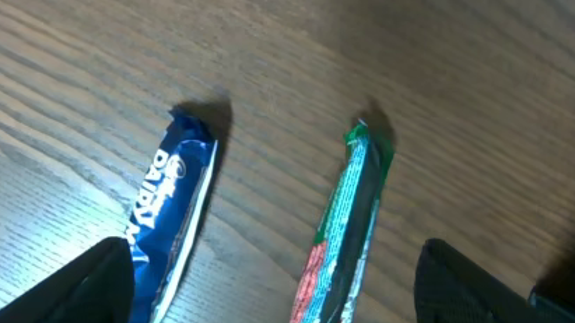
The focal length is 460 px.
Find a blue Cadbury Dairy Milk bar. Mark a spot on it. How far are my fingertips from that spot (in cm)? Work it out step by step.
Where the fingertips would meet: at (265, 262), depth ≈ 9.5 cm
Blue Cadbury Dairy Milk bar: at (162, 224), depth ≈ 24.2 cm
Forward = object depth - fingertip depth = 24.2 - 9.5 = 14.7 cm
Right of the fingertips ≈ -5.6 cm
Down from the fingertips ≈ 3.2 cm
Total distance = √(forward² + right² + down²) = √(14.7² + (-5.6)² + 3.2²) = 16.1 cm
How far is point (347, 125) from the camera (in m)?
0.272
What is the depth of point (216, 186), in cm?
26.8
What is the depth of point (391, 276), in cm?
27.0
